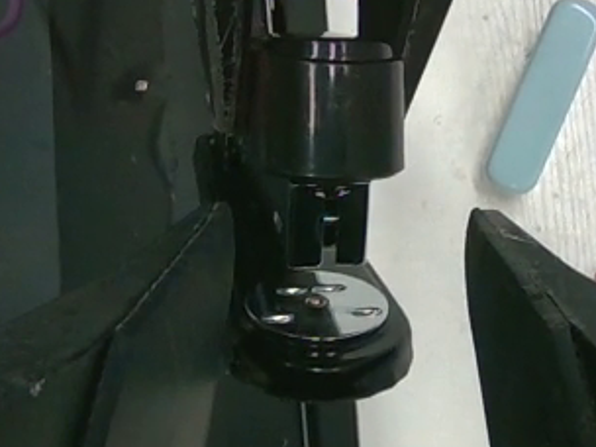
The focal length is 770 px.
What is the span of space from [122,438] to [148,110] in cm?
38.9

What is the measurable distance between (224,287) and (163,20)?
347 millimetres

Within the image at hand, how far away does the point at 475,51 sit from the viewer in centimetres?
42.4

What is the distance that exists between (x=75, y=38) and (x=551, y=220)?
30.0 cm

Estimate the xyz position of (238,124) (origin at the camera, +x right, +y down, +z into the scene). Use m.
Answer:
(-0.012, -0.020, 0.156)

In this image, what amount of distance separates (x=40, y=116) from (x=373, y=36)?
0.362 metres

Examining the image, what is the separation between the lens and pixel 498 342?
0.391 feet

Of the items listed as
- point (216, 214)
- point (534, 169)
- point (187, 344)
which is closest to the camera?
point (187, 344)

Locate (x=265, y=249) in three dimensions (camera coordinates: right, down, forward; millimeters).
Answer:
(-6, 5, 155)

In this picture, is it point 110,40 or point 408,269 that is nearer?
point 408,269

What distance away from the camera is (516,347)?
0.349 feet

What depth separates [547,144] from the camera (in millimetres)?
376

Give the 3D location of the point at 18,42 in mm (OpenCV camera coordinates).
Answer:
(-172, -112, 480)

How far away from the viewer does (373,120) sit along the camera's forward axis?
0.134m

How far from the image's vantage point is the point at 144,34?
46.1 centimetres

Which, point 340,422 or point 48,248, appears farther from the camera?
point 48,248

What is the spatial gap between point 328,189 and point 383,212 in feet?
0.972

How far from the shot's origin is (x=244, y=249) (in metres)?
0.158

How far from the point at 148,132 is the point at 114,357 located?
15.25 inches

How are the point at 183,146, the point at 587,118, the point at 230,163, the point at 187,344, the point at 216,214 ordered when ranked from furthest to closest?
the point at 183,146, the point at 587,118, the point at 230,163, the point at 216,214, the point at 187,344

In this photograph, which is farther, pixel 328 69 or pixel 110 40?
pixel 110 40

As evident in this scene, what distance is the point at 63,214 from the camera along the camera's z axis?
0.467 metres

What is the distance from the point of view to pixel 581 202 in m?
0.411
